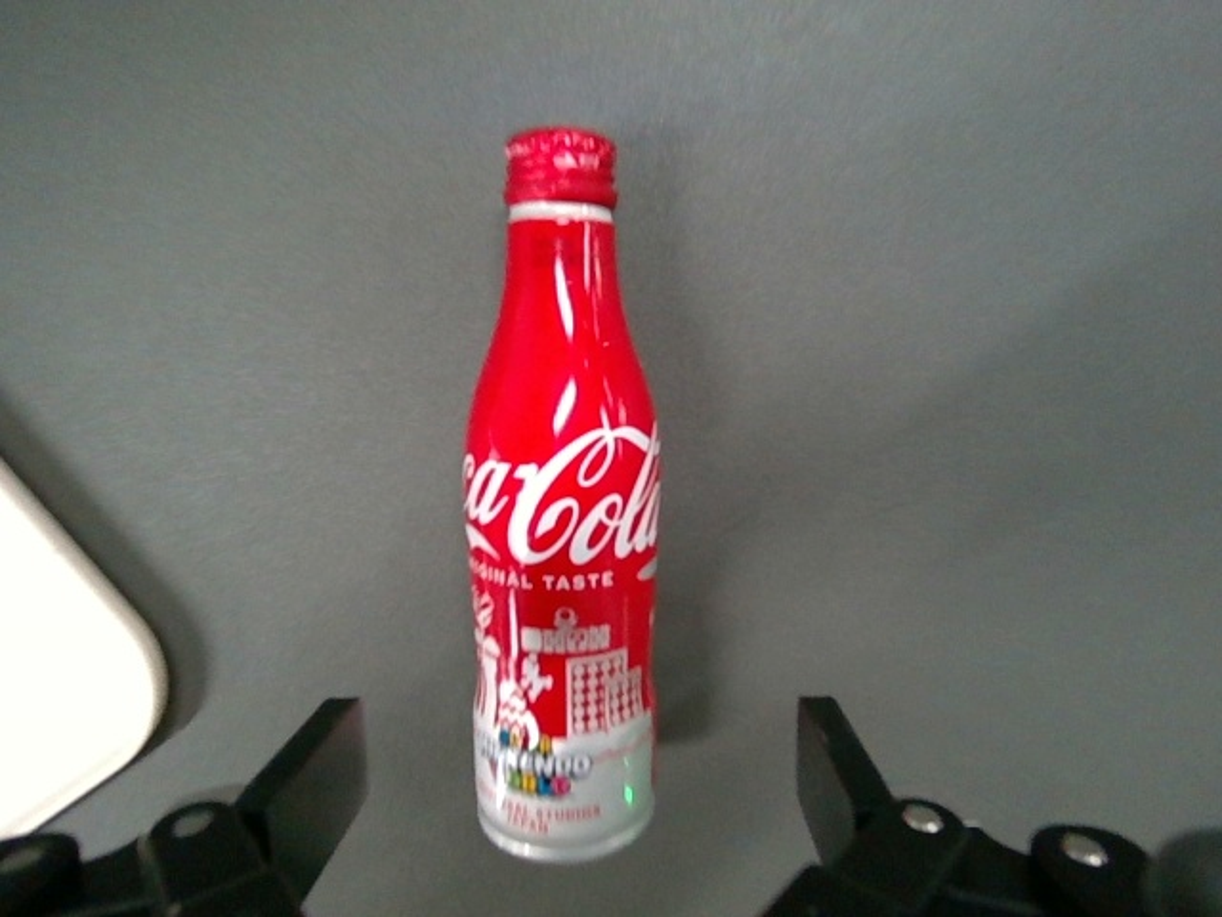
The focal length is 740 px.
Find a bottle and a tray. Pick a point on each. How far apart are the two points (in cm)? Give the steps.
Bottle: pixel (562, 516), depth ≈ 17.5 cm
Tray: pixel (67, 669), depth ≈ 23.3 cm
Offset across the image ≈ 17.2 cm
Depth offset = 23.3 − 17.5 = 5.8 cm
Distance = √(offset across the image² + depth offset²) = √(17.2² + 5.8²) = 18.2 cm
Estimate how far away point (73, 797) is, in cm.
24.1
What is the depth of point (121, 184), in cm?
21.0
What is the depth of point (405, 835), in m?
0.247
